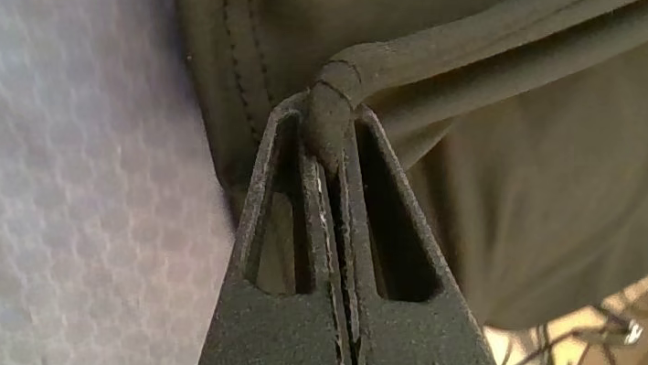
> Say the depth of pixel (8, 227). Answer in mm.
126 millimetres
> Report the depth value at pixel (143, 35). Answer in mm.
130 millimetres
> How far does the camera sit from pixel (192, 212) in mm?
146 millimetres
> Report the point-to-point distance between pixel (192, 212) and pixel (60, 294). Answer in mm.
36 millimetres
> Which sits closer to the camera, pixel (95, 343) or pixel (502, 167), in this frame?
Pixel (95, 343)
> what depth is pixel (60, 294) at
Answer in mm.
136 millimetres
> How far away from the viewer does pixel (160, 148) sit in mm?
137 millimetres
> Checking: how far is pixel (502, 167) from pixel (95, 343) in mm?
157 millimetres
